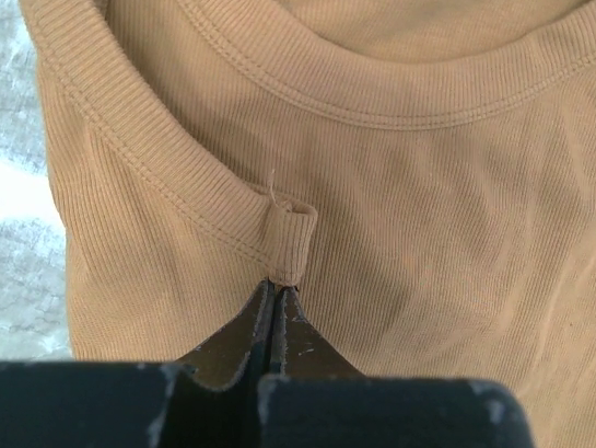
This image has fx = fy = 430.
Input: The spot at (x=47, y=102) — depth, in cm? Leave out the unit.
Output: 13.7
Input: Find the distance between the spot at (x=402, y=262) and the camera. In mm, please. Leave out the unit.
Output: 181
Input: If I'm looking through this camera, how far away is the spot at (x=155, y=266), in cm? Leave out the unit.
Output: 15.7
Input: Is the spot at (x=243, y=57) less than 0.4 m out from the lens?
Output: yes
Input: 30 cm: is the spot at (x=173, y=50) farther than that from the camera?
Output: no
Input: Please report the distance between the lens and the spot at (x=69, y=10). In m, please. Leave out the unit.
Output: 0.123
